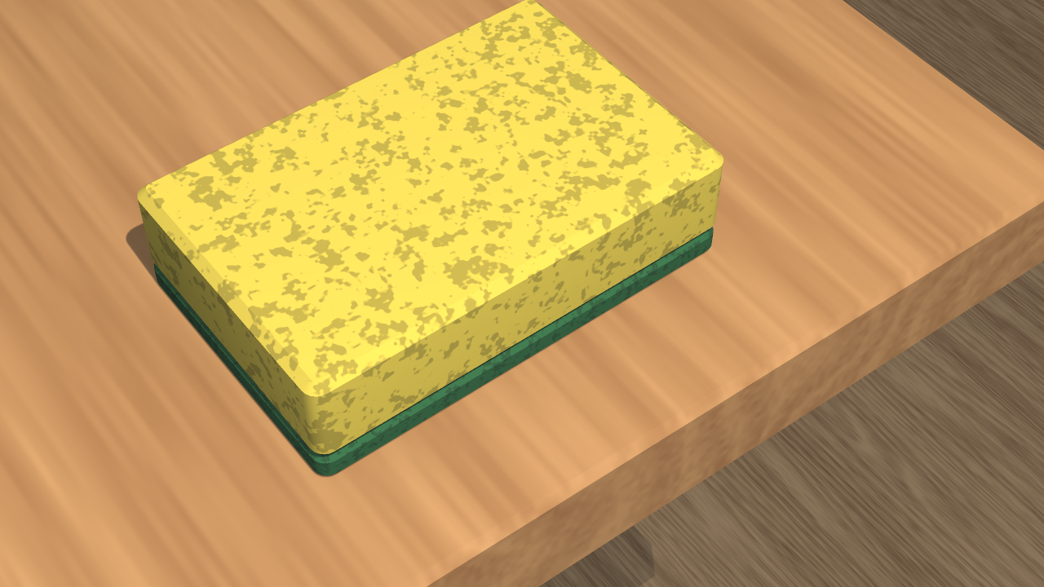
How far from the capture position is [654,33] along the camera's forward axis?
399 mm

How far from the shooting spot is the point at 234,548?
0.995ft

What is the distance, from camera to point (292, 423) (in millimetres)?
310

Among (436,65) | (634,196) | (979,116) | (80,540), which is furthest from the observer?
(979,116)

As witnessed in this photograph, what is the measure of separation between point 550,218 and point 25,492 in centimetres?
11.2

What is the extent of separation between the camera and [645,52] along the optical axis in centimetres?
39.4

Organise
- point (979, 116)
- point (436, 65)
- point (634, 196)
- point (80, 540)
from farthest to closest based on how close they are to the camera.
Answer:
point (979, 116)
point (436, 65)
point (634, 196)
point (80, 540)

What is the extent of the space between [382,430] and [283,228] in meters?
0.043

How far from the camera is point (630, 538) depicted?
1268 mm

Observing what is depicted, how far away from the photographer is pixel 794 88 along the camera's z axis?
0.387 m

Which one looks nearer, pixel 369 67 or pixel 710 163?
pixel 710 163

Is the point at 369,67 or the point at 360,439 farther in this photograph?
the point at 369,67

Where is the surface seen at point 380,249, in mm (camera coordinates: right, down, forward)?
(-27, -8, 315)

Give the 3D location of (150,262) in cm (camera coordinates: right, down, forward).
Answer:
(-7.8, -0.7, 34.9)

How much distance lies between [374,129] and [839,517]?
39.68 inches

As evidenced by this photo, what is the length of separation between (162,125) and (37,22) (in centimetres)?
5.0

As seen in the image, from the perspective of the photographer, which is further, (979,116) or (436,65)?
(979,116)

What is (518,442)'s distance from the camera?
0.320 metres

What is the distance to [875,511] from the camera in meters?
1.287

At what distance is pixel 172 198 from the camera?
12.71 inches

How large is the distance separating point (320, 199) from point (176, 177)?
0.030 m

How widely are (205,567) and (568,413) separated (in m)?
0.076

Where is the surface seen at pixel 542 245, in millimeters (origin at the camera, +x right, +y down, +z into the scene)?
(4, -9, 316)
